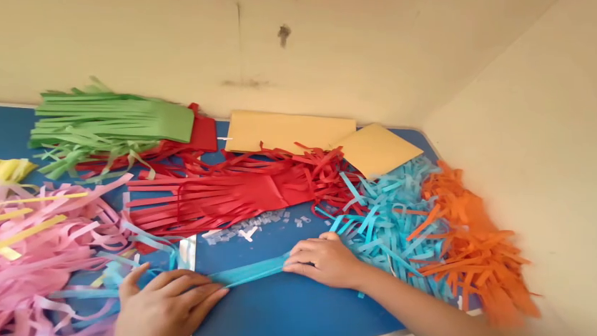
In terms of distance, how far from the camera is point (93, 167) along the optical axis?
41.0cm

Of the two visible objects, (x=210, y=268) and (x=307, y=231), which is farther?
(x=307, y=231)

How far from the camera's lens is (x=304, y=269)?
302 mm

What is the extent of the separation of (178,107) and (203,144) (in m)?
0.110

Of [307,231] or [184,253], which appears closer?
[184,253]

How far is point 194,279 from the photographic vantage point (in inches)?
10.88

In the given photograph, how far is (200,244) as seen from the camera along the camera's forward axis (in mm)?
347

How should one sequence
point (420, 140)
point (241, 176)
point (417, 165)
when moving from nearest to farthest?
point (241, 176) < point (417, 165) < point (420, 140)

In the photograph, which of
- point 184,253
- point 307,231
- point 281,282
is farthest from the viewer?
point 307,231

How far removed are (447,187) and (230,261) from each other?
49.4cm

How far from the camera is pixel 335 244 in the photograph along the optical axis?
342 mm

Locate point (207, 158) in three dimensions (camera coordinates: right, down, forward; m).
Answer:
(-0.179, -0.021, 0.487)

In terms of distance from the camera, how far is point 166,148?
17.35 inches

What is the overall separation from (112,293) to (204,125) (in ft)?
1.339

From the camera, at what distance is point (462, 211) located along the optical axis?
40.4cm

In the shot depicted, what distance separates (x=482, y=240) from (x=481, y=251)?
3.0cm

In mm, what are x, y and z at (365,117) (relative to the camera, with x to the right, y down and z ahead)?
(182, -174, 624)

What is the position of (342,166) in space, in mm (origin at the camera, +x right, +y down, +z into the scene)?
(97, -4, 492)

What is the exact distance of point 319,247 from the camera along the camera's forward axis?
0.310 metres

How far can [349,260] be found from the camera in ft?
0.983

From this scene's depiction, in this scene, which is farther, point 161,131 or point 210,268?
point 161,131

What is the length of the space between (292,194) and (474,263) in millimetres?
378

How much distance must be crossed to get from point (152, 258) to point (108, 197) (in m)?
0.155
